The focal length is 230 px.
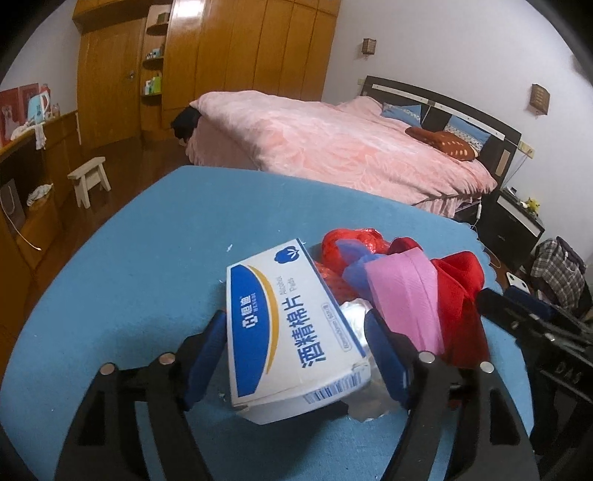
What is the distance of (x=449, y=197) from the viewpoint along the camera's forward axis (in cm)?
85.6

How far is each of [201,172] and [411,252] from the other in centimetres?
35.9

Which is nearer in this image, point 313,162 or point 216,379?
point 216,379

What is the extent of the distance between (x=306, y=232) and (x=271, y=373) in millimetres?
202

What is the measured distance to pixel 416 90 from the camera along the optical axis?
1.707 metres

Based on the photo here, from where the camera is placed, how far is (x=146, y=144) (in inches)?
80.16

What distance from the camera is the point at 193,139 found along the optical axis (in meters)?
1.269

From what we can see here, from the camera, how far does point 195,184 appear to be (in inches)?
12.72

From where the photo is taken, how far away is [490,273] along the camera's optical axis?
10.79 inches

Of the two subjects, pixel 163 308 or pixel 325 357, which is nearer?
pixel 325 357

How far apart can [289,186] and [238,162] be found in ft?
1.227

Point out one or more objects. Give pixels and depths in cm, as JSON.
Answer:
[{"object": "box", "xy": [289, 326], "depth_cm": 9.7}, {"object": "blue table", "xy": [130, 278], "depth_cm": 17.6}]

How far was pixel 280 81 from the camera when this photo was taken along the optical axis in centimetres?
246.4

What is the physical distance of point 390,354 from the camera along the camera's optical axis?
0.076 metres

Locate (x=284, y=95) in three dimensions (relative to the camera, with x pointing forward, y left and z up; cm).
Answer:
(264.2, 17.1, 220.7)

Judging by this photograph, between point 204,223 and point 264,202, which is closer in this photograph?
point 204,223

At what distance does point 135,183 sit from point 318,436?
6.034ft

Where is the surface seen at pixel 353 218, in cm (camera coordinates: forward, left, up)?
(30.9, -8.0, 4.6)
